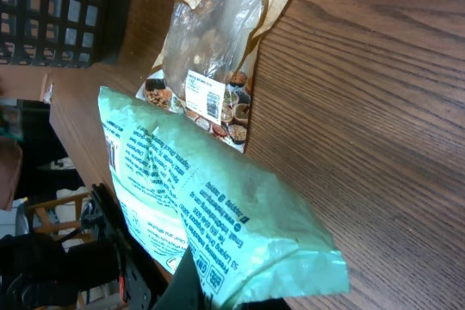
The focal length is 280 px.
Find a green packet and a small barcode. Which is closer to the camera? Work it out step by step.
Green packet: at (204, 201), depth ≈ 7.9 cm
Small barcode: at (213, 97), depth ≈ 25.4 cm
Comparison: 7.9 < 25.4
Closer to the camera: green packet
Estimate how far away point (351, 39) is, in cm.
19.3
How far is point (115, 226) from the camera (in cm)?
42.5
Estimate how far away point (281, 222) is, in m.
0.072
